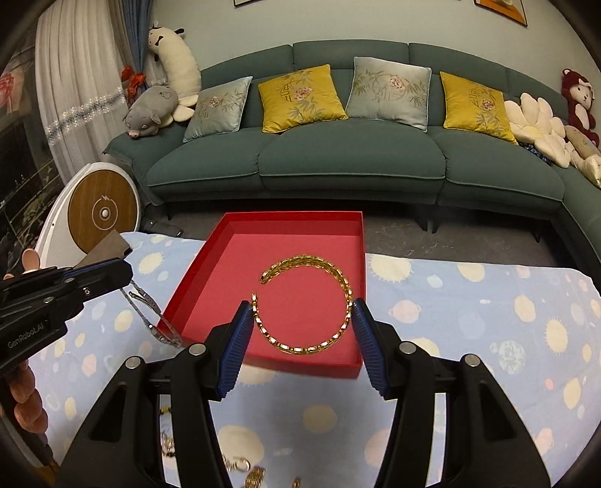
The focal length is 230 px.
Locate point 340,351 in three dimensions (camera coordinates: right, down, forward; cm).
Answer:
(4.5, 12.2, 23.8)

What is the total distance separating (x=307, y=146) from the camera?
81.4 centimetres

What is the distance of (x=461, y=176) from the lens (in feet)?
2.108

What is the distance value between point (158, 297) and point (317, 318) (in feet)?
0.876

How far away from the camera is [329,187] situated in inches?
32.35

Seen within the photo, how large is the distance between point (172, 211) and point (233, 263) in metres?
1.275

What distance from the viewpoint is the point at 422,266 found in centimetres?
31.0

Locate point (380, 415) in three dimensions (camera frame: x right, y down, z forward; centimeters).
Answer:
(8.0, 17.3, 17.5)

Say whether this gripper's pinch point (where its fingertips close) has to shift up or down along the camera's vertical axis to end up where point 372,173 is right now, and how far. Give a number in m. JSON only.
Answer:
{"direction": "up", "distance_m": 0.276}

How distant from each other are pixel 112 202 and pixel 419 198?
4.665 feet

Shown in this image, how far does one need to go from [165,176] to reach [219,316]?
0.993 m

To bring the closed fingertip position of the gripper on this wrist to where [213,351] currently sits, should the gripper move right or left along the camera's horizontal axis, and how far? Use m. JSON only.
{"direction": "left", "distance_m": 0.034}

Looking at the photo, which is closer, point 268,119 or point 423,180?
point 423,180

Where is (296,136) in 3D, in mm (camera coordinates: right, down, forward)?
(-17, -442, 885)

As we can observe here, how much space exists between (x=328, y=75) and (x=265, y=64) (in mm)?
449

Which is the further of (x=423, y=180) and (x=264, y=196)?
(x=264, y=196)

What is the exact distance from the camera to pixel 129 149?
3.114 feet

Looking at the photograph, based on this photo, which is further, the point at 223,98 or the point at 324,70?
the point at 223,98

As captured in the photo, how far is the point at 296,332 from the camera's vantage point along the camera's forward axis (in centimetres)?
26.6

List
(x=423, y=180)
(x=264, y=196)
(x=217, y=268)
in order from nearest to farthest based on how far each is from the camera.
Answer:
(x=217, y=268), (x=423, y=180), (x=264, y=196)

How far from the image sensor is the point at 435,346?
21.9 centimetres

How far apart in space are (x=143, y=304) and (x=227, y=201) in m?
1.096

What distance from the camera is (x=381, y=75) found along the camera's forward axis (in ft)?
2.824

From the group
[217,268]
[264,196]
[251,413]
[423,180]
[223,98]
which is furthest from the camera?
[223,98]

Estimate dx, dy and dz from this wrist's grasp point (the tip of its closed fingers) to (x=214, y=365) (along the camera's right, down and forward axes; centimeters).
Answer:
(-3.1, 0.6, -6.0)

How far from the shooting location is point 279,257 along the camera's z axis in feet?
1.208

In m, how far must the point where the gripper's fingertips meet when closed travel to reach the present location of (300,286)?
0.191
